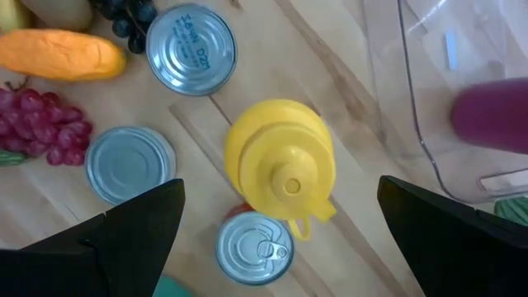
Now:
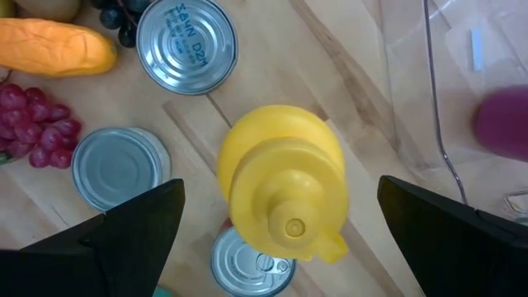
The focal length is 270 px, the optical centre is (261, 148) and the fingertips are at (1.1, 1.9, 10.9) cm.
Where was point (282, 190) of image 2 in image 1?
[281, 161]
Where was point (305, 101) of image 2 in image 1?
[299, 98]
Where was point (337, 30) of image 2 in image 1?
[325, 34]
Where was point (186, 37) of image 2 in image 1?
[190, 43]
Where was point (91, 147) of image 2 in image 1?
[104, 145]
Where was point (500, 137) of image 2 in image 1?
[473, 128]
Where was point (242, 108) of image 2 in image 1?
[241, 107]
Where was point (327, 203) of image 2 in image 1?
[318, 171]
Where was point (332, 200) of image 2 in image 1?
[322, 170]
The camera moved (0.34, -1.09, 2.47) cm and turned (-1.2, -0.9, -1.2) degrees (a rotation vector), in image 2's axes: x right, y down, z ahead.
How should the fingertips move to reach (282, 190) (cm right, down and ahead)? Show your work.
In image 1: (281, 161)
Lens distortion: small
With the camera's turn undone = (281, 161) rotated by (1.2, 0.9, 1.2) degrees = (285, 156)
Shift in y = 156 - 190 = -34 px
Pixels from centre = 156 - 148 = 8 px
Depth = (focal length * move down - pixels from centre * move ahead) / shift = (270 * (-1.09) - 8 * 2.47) / (-34) = (-294.3 - 19.76) / (-34) = -314.06 / (-34) = 9.2 cm
Right of the camera = (x - centre x) * depth / focal length = (282 - 261) * 9.2 / 270 = 0.7 cm
Down from the camera = (y - centre y) * depth / focal length = (190 - 148) * 9.2 / 270 = 1.4 cm
From the fingertips = (right, down, depth) - fingertips = (0.7, 1.4, 9.2) - (1.1, 1.9, 10.9) = (-0.4, -0.5, -1.7) cm
Between the fingers? yes
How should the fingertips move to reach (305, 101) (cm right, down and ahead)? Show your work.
In image 1: (299, 98)
Lens distortion: small
With the camera's turn undone = (299, 98) rotated by (1.2, 0.9, 1.2) degrees = (305, 93)
Shift in y = 93 - 101 = -8 px, too small to triangulate
Depth by eye: about 27.2 cm
Right of the camera = (x - centre x) * depth / focal length = (305 - 261) * 27.2 / 270 = 4.4 cm
Down from the camera = (y - centre y) * depth / focal length = (101 - 148) * 27.2 / 270 = -4.7 cm
From the fingertips = (right, down, depth) - fingertips = (4.4, -4.7, 27.2) - (1.1, 1.9, 10.9) = (3.3, -6.6, 16.3) cm
Between the fingers? no
